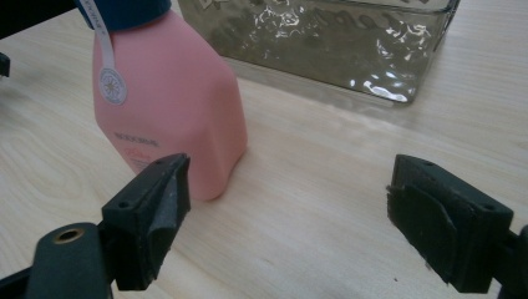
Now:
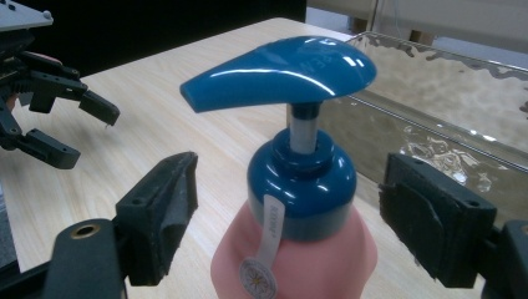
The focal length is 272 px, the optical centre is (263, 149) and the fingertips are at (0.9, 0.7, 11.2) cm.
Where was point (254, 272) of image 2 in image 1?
[107, 79]
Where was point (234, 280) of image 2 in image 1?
[101, 101]
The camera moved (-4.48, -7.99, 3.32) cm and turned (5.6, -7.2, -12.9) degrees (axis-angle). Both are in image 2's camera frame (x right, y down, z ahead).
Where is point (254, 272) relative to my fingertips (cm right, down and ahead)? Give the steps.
Match in image 1: (107, 79)
Lens distortion: small
Corrected for the turn = (107, 79) rotated by (-5.6, 7.2, 12.9) degrees = (167, 83)
Parallax in y = 83 - 272 = -189 px
Pixels from centre = 83 - 149 = -66 px
Depth = (focal length * move down - pixels from centre * move ahead) / parallax = (272 * (-7.99) - (-66) * 3.32) / (-189) = (-2173.28 - (-219.12)) / (-189) = -1954.16 / (-189) = 10.3 cm
Right of the camera = (x - centre x) * depth / focal length = (254 - 263) * 10.3 / 272 = -0.3 cm
Down from the camera = (y - centre y) * depth / focal length = (272 - 149) * 10.3 / 272 = 4.7 cm
From the fingertips = (right, down, depth) - fingertips = (-0.3, 4.7, 10.3) - (0.9, 0.7, 11.2) = (-1.2, 4.0, -0.9) cm
Would closing now pinch that exact spot? no
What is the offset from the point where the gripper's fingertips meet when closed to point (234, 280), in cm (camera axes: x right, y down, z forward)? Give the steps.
Match in image 1: (101, 101)
Lens distortion: small
Corrected for the turn = (101, 101) rotated by (-5.6, 7.2, 12.9) degrees = (157, 101)
Parallax in y = 101 - 280 = -179 px
Pixels from centre = 101 - 149 = -48 px
Depth = (focal length * move down - pixels from centre * move ahead) / parallax = (272 * (-7.99) - (-48) * 3.32) / (-179) = (-2173.28 - (-159.36)) / (-179) = -2013.92 / (-179) = 11.3 cm
Right of the camera = (x - centre x) * depth / focal length = (234 - 263) * 11.3 / 272 = -1.2 cm
Down from the camera = (y - centre y) * depth / focal length = (280 - 149) * 11.3 / 272 = 5.4 cm
From the fingertips = (right, down, depth) - fingertips = (-1.2, 5.4, 11.3) - (0.9, 0.7, 11.2) = (-2.1, 4.7, 0.1) cm
Would closing now pinch that exact spot? no
